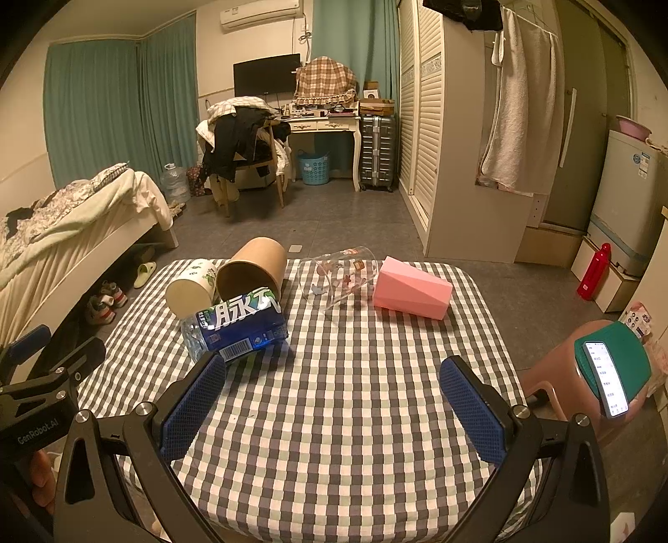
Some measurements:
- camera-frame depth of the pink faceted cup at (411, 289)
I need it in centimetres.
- Around 30.8 centimetres.
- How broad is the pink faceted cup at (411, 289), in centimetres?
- Close to 5.8 centimetres.
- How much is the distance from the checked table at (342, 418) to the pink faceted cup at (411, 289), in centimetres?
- Approximately 17.1 centimetres.
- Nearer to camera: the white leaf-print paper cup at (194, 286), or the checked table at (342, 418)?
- It's the checked table.
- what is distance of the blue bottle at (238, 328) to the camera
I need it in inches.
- It's about 9.7 inches away.
